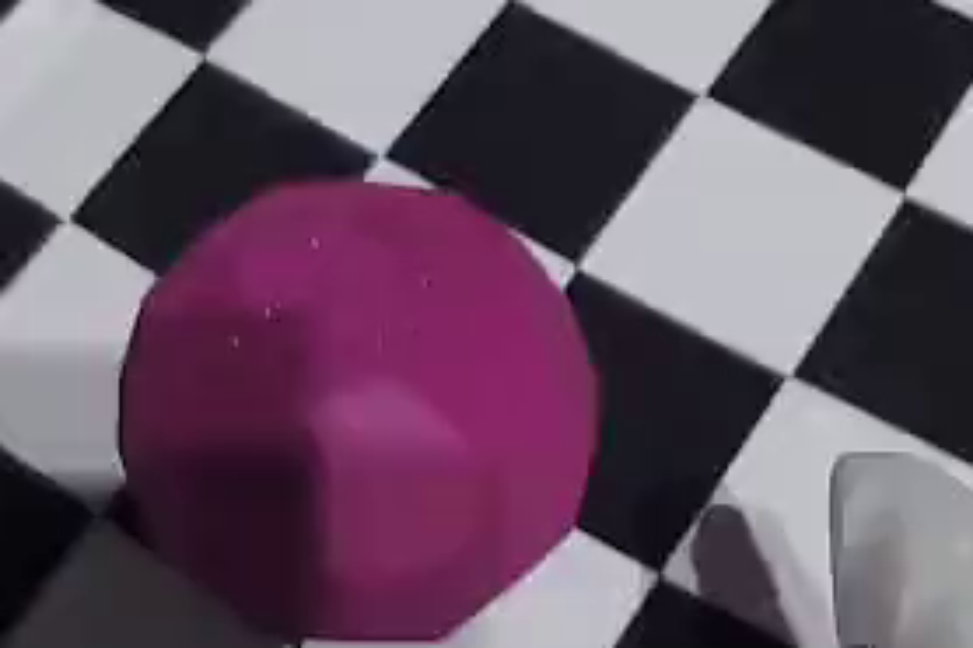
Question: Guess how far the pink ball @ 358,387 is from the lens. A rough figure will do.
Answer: Approx. 121 mm

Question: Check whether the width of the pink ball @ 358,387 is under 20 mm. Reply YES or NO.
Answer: NO

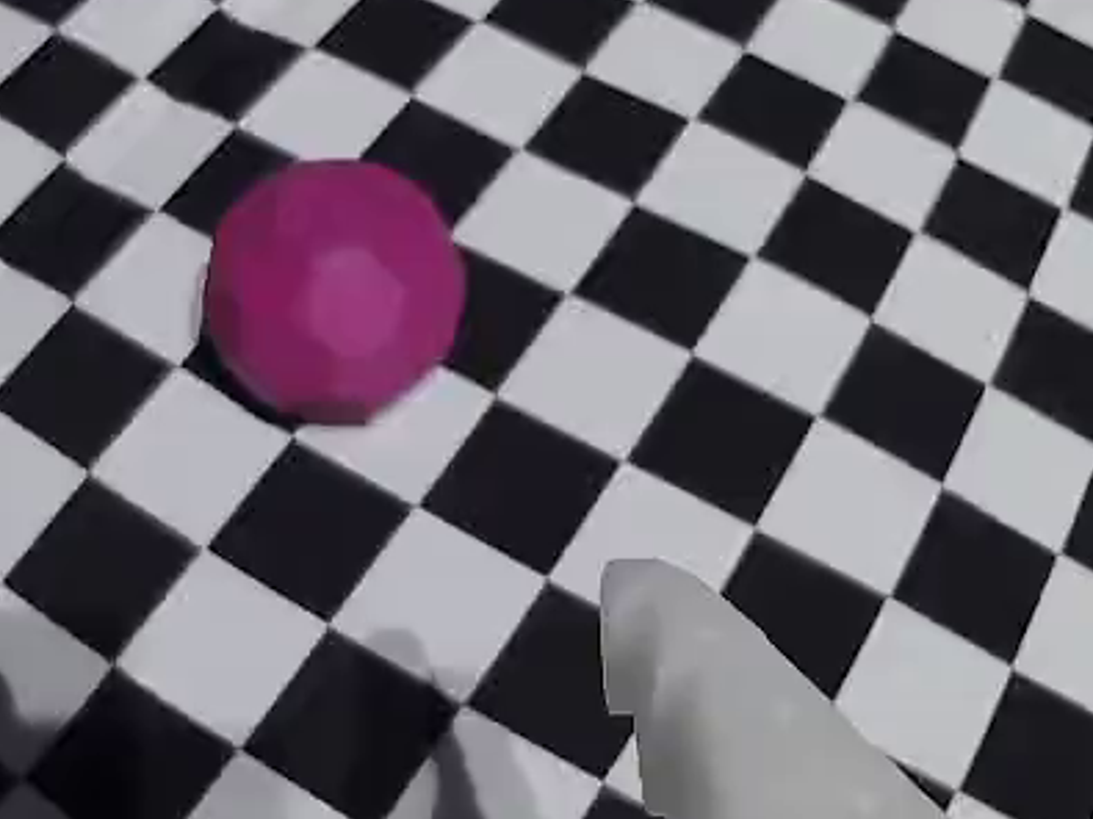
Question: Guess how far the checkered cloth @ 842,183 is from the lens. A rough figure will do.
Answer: Approx. 233 mm

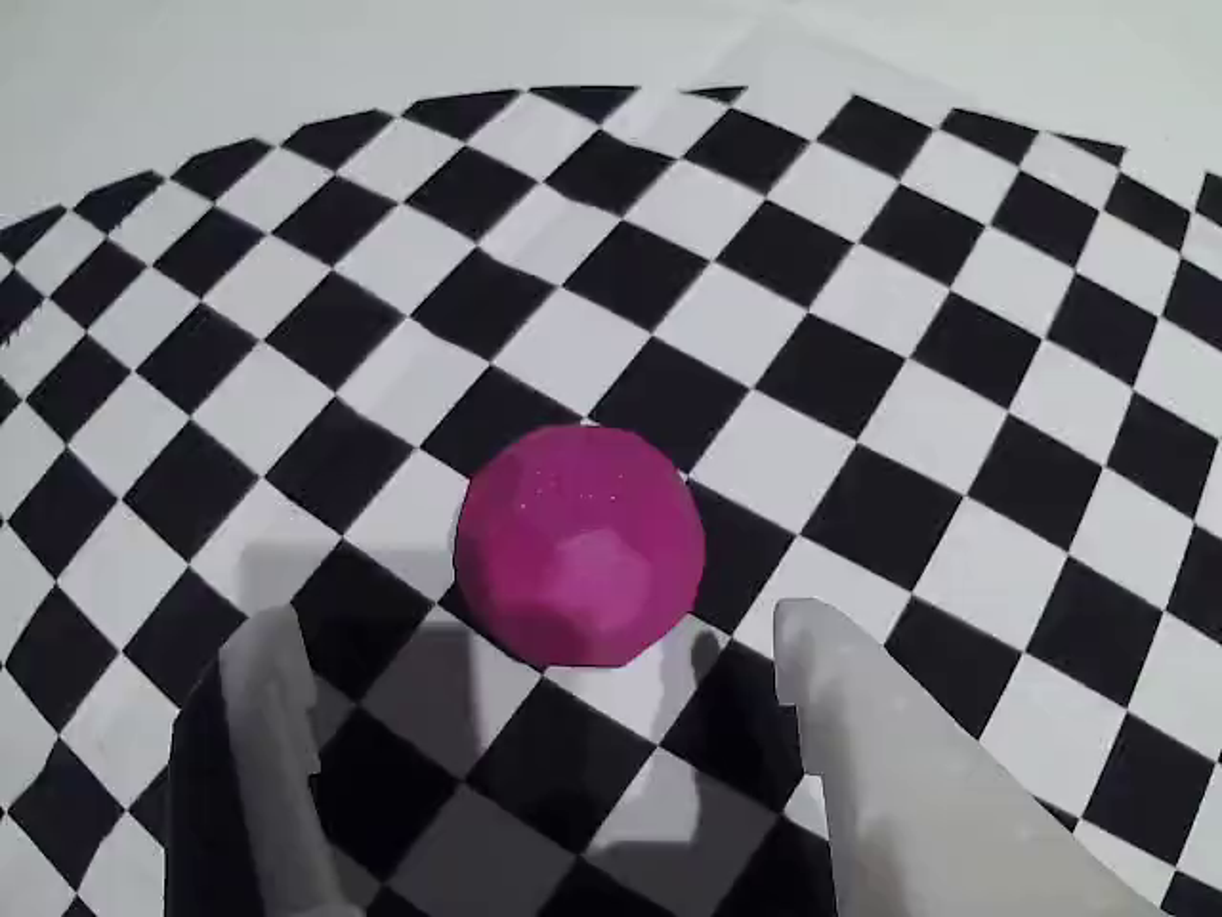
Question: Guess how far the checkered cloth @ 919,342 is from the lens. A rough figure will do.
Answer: Approx. 183 mm

